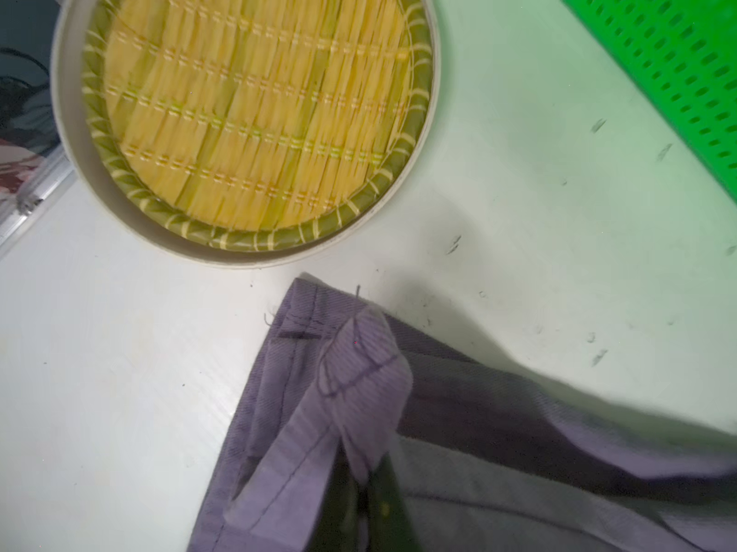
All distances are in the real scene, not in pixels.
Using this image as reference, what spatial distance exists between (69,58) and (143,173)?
0.07 m

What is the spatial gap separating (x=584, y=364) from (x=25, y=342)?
1.044ft

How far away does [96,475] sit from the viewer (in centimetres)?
17.0

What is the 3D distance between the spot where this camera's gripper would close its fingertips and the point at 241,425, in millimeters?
103

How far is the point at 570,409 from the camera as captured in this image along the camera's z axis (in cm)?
17.3

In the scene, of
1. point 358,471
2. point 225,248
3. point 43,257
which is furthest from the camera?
point 43,257

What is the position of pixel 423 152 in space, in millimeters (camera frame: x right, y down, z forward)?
(31, -67, 181)

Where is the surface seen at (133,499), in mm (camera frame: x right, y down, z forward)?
(-131, 117, 169)

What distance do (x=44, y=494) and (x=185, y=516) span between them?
8.1 centimetres

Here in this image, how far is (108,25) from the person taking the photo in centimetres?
15.5

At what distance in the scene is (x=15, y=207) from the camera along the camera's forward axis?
0.729ft

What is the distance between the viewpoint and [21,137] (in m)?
0.20

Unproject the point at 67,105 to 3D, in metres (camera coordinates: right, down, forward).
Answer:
(-0.153, -0.081, 0.150)

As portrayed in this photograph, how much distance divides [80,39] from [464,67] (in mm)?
207

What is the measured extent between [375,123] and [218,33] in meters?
0.10

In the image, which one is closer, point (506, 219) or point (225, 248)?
point (225, 248)

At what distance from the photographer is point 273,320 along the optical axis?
0.569 ft

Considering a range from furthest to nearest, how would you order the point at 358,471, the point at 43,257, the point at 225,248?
the point at 43,257
the point at 225,248
the point at 358,471

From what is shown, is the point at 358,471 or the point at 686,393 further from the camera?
the point at 686,393

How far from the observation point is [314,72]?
0.17 metres

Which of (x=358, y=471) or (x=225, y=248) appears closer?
(x=358, y=471)

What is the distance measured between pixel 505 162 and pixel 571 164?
0.125 ft

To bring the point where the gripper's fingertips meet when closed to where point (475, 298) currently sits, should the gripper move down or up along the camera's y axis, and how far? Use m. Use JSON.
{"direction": "up", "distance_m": 0.037}

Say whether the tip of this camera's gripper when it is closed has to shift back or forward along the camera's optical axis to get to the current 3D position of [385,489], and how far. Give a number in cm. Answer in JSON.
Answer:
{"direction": "back", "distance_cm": 2.4}

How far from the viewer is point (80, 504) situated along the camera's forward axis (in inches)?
6.65

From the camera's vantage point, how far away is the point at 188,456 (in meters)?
0.17

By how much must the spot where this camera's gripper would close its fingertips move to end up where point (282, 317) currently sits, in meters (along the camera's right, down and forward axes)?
(-0.046, -0.027, 0.077)
